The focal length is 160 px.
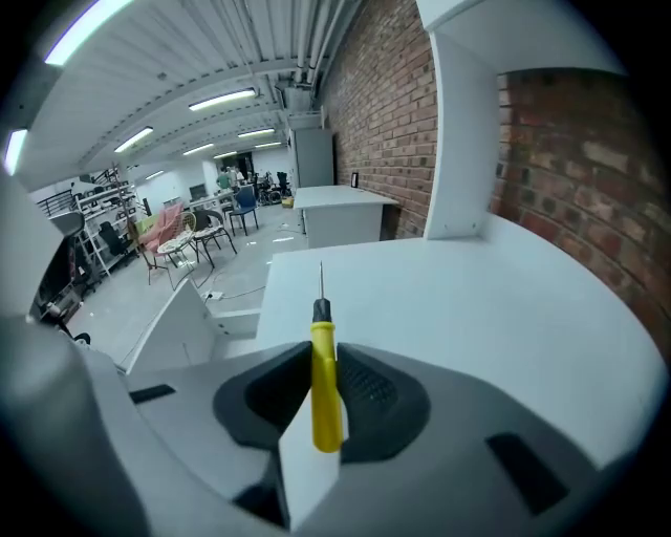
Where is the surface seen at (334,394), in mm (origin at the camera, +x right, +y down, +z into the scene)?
(5, 89, 91)

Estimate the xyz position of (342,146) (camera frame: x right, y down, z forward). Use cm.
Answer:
(19.2, -149.7, 170.7)

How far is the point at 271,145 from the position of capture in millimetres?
3692

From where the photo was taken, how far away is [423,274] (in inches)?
9.88

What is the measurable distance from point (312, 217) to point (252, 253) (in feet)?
5.046

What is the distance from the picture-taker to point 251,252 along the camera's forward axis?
2.095 m

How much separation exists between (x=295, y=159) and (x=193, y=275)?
2.025m

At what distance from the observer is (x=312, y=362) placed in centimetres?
10.1

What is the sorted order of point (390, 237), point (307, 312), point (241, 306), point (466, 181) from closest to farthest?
1. point (307, 312)
2. point (466, 181)
3. point (390, 237)
4. point (241, 306)

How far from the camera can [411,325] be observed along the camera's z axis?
6.74 inches

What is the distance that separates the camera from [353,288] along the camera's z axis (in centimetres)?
23.0

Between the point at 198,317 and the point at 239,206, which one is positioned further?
the point at 239,206

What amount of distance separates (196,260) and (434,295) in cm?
272.7

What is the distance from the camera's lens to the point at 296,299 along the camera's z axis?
8.39 inches

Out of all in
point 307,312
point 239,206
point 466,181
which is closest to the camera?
point 307,312

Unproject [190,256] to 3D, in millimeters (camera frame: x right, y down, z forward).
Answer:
(-2174, -149, 2065)

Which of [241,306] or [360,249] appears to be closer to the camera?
[360,249]

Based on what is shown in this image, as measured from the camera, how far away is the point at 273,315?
0.191 m

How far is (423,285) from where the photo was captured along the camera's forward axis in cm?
22.8

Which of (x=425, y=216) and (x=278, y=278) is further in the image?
(x=425, y=216)

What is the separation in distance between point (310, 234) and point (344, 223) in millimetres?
206

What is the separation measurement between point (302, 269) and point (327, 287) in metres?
0.065

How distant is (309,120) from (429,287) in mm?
3219
